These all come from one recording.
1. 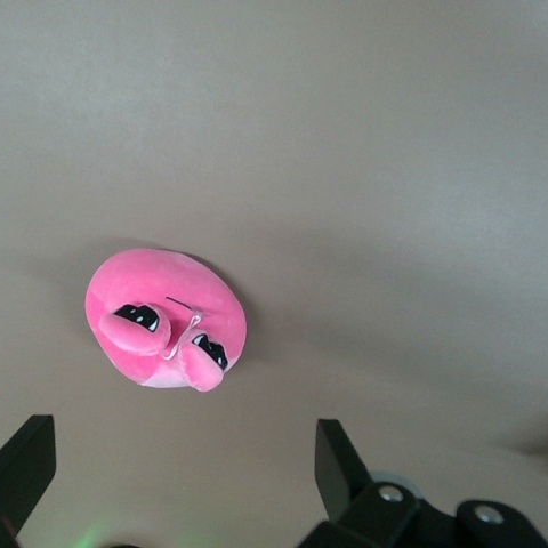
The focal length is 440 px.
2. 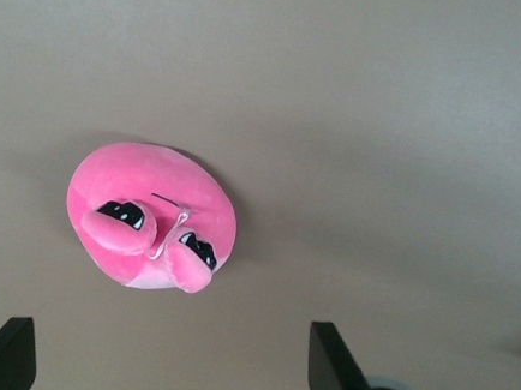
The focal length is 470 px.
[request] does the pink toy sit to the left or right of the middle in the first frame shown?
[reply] left
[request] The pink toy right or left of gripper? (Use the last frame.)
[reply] left
